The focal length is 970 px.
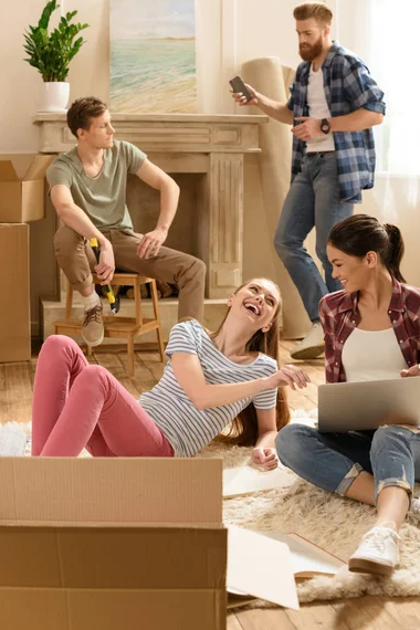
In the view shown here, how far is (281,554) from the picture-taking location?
2.00 m

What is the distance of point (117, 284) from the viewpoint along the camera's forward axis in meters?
4.48

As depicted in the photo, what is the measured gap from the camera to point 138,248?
14.6 ft

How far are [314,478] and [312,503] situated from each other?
7cm

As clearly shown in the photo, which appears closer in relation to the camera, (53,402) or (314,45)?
(53,402)

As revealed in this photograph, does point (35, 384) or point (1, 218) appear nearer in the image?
point (35, 384)

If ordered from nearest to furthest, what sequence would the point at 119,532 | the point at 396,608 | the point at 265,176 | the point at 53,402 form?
the point at 119,532 < the point at 396,608 < the point at 53,402 < the point at 265,176

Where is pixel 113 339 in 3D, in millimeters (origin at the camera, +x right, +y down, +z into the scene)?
(-496, 128, 4976)

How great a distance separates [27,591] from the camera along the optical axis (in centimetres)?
139

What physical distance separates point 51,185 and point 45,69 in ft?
2.57

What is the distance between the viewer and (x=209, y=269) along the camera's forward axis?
204 inches

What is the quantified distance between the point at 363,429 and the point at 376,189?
3247mm

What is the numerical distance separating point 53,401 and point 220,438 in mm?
846

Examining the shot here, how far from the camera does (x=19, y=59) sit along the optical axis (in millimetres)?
5118

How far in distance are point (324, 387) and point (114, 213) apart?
96.4 inches

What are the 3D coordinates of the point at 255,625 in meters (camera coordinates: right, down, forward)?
(0.09, 0.61, 1.89)

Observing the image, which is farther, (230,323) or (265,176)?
(265,176)

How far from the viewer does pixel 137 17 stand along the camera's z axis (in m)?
5.17

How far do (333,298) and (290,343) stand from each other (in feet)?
8.40

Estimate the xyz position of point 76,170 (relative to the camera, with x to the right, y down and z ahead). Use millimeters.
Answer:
(-621, -672, 4524)

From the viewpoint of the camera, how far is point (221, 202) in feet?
16.9

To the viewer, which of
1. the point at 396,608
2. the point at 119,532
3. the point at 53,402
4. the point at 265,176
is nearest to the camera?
the point at 119,532

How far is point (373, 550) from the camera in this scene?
2040mm
